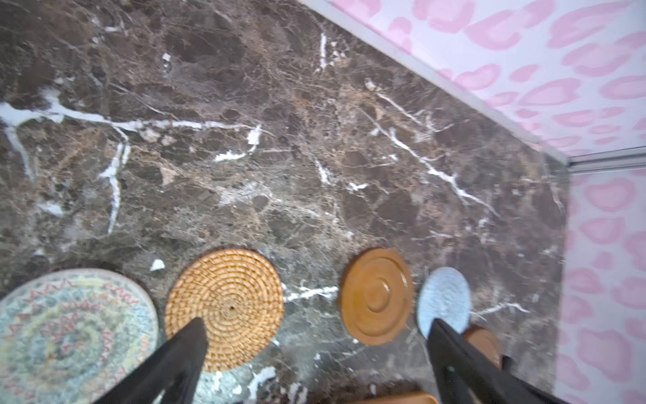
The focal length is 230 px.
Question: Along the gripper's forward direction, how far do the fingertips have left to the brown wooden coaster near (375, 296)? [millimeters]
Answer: 138 mm

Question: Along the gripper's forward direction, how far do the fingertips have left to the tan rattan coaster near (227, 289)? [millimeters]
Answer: 95 mm

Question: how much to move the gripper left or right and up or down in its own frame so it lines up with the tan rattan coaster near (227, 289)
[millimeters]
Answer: 83 mm to the left, 79 mm down

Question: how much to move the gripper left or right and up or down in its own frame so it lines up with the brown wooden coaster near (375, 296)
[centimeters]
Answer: 7.5 cm to the right, 13.7 cm down

